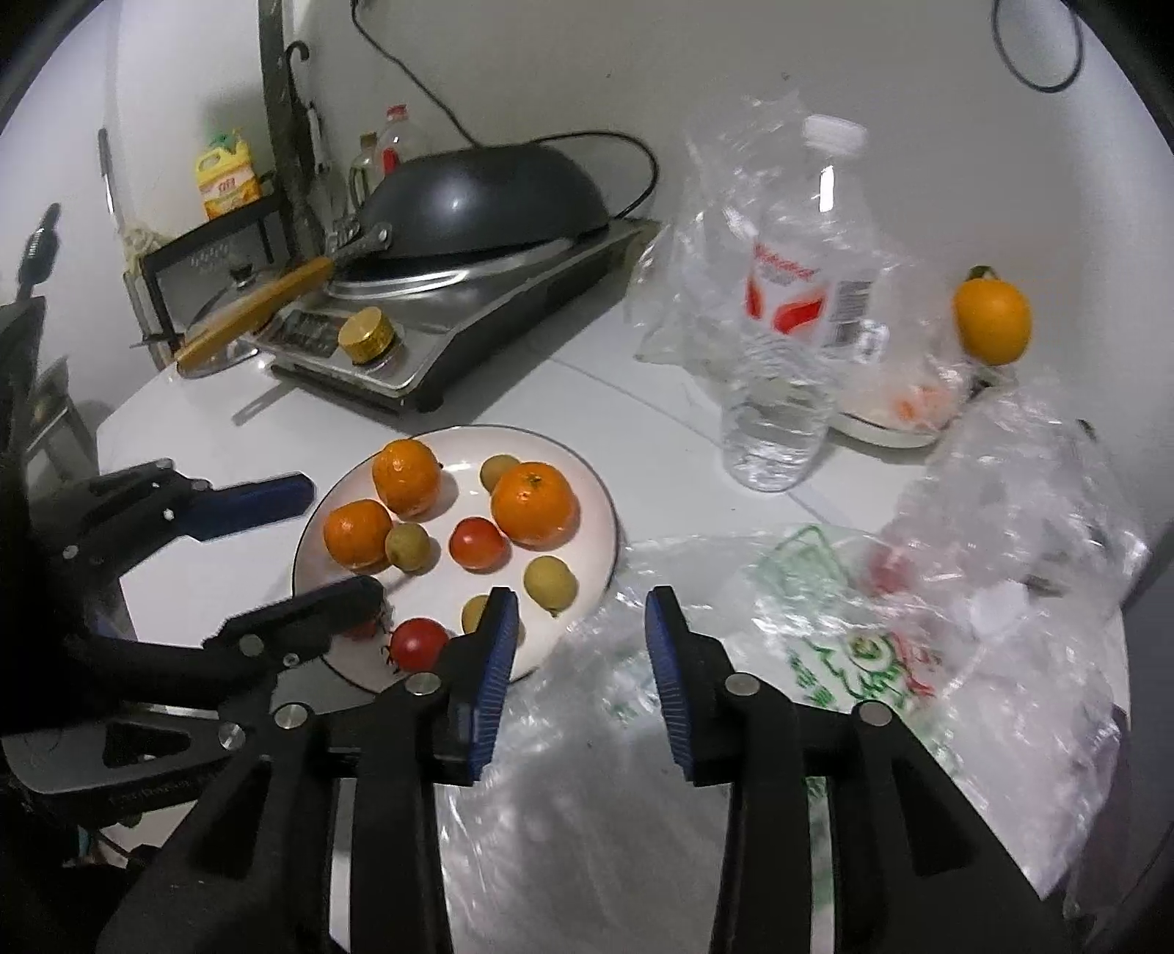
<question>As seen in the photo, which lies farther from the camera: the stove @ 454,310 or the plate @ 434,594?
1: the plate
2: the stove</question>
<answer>2</answer>
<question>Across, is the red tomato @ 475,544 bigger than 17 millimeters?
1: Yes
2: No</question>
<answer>1</answer>
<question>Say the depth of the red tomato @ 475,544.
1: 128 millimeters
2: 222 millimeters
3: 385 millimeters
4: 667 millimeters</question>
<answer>2</answer>
